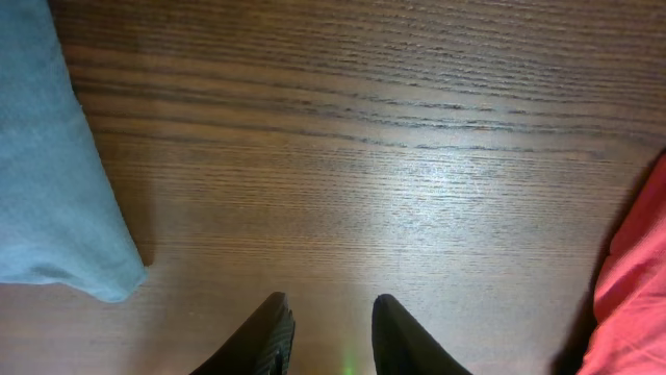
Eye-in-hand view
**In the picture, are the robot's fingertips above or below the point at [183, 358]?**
above

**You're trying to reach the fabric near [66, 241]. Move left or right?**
left

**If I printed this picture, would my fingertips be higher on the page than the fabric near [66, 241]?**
no

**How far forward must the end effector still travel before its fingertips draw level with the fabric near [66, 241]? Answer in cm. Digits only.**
6.0

